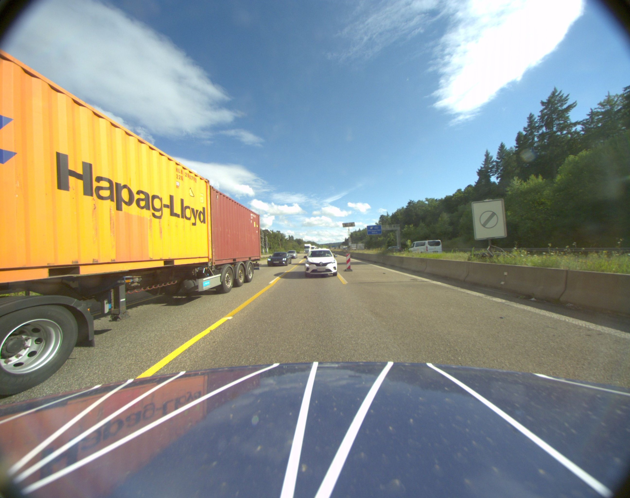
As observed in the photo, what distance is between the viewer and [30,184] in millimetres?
2672

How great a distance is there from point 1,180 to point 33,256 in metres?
0.87

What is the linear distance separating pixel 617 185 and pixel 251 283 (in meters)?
30.8

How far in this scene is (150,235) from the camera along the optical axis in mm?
4581

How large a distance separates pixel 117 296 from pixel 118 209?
170 centimetres

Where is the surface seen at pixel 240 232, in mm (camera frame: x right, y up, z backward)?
(-3369, 823, -9824)

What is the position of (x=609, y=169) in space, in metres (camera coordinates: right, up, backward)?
(25.89, 7.22, -19.50)

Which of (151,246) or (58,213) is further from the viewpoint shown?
(151,246)

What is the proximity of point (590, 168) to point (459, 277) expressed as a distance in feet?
81.6

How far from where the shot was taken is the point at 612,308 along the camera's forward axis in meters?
4.59

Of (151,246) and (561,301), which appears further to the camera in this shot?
(561,301)

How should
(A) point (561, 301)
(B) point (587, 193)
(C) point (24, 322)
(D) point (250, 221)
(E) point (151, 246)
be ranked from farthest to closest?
(B) point (587, 193), (D) point (250, 221), (A) point (561, 301), (E) point (151, 246), (C) point (24, 322)

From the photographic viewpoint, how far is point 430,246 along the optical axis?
2312cm

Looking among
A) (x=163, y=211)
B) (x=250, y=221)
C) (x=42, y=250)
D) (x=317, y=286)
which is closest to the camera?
(x=42, y=250)

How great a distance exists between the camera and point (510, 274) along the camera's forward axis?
717 centimetres

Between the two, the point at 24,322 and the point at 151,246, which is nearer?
the point at 24,322

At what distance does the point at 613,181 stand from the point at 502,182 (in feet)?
248

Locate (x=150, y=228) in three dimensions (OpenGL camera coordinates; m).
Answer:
(-3.43, 0.47, -4.56)

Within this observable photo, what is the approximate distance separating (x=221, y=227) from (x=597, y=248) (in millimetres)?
34543

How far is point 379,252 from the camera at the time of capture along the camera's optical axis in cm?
2601

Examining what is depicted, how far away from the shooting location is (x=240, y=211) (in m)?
9.97

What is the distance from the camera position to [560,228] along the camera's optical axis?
24.4 metres

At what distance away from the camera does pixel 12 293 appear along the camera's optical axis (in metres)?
2.50
